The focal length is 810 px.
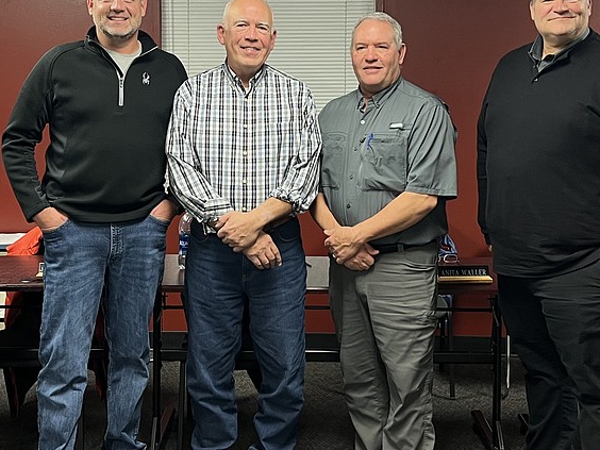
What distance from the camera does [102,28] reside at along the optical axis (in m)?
2.94

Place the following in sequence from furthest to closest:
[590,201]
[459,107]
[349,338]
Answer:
[459,107] → [349,338] → [590,201]

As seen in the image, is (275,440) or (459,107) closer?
(275,440)

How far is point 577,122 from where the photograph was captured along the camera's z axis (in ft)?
8.74

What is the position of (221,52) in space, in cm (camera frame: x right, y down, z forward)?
(-51, -113, 522)

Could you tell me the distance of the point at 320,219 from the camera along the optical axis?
309cm

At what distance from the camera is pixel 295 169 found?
3011 millimetres

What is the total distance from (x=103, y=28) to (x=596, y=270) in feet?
6.27

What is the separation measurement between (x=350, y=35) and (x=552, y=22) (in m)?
2.64

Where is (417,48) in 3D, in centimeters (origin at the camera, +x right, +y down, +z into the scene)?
(75, -114, 516)

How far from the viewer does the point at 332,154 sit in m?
3.09

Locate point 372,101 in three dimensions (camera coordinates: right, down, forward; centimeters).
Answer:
(27, -47, 304)

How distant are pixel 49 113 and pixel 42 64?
19 cm

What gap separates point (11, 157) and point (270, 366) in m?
1.25

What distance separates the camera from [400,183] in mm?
2984

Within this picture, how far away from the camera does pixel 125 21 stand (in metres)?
2.92

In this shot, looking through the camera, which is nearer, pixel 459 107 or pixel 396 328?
pixel 396 328

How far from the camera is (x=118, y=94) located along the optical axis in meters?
2.96

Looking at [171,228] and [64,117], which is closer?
[64,117]

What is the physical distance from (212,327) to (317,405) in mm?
1426

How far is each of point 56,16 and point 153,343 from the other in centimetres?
253

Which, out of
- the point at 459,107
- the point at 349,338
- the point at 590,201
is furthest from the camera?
the point at 459,107

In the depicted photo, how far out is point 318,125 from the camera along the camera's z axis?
10.3 ft
